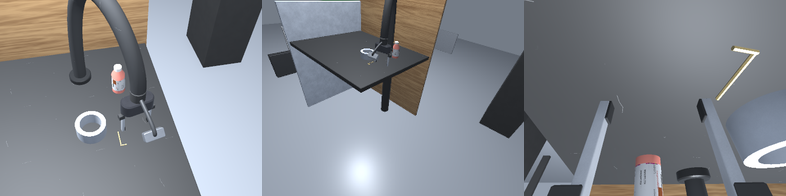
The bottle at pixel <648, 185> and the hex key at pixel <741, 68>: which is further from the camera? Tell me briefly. It's the bottle.
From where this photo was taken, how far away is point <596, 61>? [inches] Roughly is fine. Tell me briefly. 4 inches.
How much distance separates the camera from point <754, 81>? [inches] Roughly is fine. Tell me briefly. Close to 5 inches.
